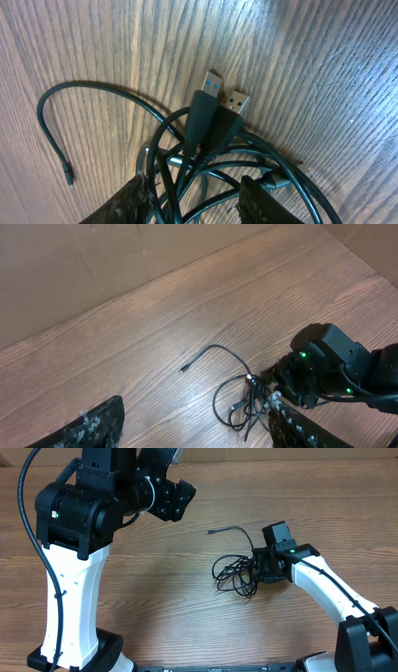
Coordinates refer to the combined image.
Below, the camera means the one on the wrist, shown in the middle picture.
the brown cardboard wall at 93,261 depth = 481 millimeters
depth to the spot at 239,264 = 710 millimeters
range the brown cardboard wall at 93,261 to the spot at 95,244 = 44 millimeters
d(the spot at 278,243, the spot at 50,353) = 842 millimeters
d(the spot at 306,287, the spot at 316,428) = 735 millimeters
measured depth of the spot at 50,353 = 530 millimeters
